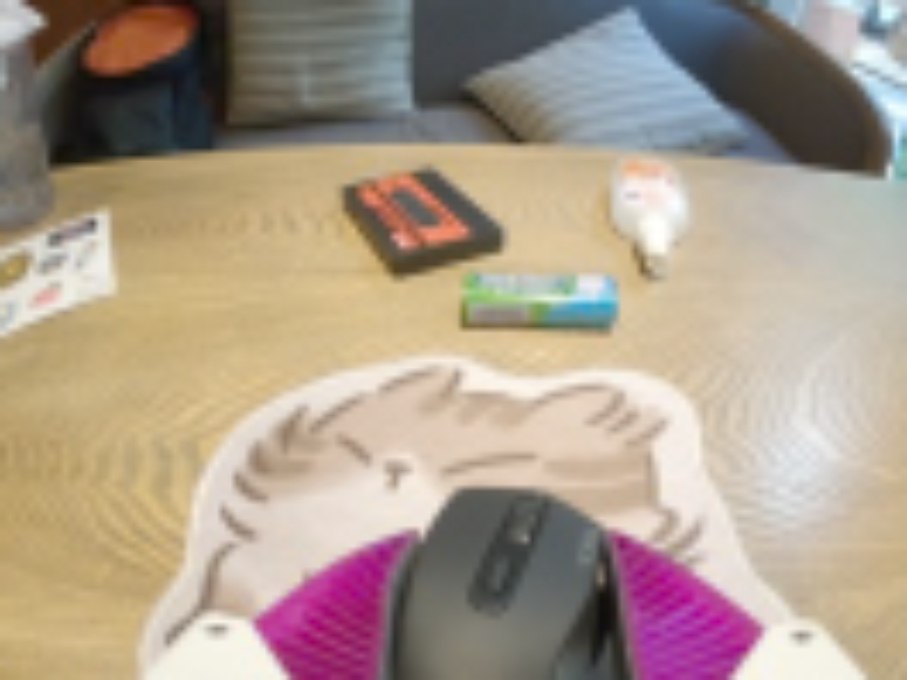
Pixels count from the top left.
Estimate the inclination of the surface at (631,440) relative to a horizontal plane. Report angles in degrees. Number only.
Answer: 2
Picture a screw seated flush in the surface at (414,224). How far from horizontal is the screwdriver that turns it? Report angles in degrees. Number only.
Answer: 89
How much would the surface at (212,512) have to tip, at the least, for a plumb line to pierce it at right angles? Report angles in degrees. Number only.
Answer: 0
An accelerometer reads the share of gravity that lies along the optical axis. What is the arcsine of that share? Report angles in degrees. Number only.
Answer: 39
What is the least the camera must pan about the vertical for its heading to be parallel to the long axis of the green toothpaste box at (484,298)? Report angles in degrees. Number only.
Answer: 86
